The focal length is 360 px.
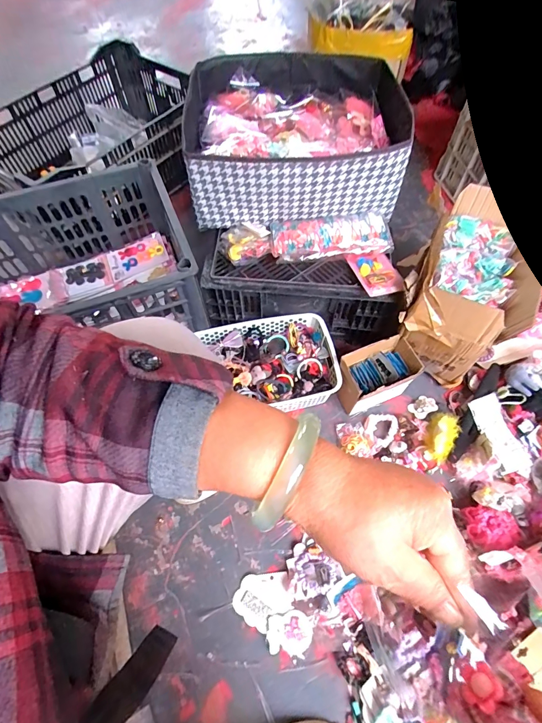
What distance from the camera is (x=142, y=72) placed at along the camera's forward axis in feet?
3.73

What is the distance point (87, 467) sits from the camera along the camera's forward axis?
223 mm

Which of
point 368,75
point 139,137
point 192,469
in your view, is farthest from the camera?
point 139,137

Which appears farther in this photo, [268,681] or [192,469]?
[268,681]

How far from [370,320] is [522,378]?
0.33 m

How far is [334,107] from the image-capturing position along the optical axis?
0.76 metres

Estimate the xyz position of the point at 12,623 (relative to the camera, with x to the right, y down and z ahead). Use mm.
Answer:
(-132, 134, 185)

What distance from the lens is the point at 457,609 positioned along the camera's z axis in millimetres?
197

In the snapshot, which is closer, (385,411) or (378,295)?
(378,295)

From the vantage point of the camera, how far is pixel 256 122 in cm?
70.3

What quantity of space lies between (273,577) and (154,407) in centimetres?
55.5

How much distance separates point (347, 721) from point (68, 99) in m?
1.64

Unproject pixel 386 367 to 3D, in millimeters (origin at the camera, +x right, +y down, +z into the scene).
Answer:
(237, 13, 739)

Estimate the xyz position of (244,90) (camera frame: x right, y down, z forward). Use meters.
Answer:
(-0.057, -0.573, 0.764)

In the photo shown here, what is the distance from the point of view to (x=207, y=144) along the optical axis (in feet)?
2.27

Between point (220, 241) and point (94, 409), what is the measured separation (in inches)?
24.18

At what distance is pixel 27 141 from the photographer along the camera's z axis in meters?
1.12

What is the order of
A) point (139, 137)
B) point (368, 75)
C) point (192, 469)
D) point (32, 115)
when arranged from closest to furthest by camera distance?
point (192, 469) → point (368, 75) → point (139, 137) → point (32, 115)

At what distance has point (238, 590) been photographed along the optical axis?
62.6cm

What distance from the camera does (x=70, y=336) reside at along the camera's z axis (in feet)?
0.76

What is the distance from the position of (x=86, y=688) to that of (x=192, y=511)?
1.430 feet

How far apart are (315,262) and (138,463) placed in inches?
23.43

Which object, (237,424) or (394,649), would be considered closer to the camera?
(237,424)
